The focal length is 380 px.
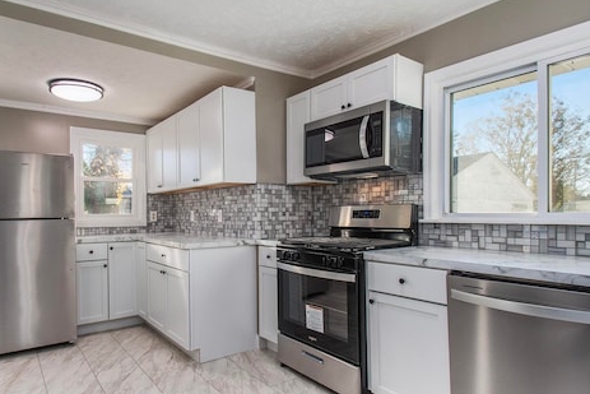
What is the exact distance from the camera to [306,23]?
252 centimetres

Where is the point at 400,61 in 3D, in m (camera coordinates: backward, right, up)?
(-2.47, 0.65, 0.85)

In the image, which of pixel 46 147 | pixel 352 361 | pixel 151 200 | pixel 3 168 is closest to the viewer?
pixel 352 361

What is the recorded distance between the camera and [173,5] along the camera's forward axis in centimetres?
218

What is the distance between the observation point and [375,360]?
83.1 inches

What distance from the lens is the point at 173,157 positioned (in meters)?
3.60

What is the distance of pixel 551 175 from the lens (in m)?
2.15

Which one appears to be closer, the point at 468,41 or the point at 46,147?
the point at 468,41

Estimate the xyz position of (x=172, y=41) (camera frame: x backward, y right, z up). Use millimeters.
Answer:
(-2553, -856, 1079)

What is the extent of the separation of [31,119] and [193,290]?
97.9 inches

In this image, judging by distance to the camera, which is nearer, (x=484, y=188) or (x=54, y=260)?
(x=484, y=188)

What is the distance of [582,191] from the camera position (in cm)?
207

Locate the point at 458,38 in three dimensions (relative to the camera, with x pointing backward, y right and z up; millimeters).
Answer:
(-2468, 989, 975)

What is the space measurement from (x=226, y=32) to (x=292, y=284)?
177 cm

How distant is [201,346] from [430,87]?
2.37m

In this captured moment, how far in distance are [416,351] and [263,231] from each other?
1.50 metres

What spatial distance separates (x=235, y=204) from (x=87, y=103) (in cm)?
184

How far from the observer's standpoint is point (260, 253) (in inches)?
116

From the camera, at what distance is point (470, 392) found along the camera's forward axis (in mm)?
1753

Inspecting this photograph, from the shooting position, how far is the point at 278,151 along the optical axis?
3221 mm

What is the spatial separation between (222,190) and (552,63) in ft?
8.40

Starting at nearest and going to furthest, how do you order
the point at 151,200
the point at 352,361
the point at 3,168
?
the point at 352,361, the point at 3,168, the point at 151,200

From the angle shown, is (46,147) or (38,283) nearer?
(38,283)
